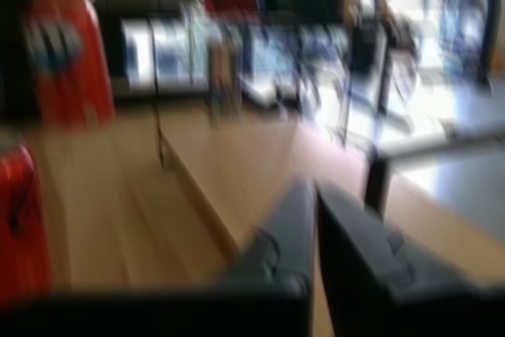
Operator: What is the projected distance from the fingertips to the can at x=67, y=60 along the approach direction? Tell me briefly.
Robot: Roughly 290 mm ahead of the tips.
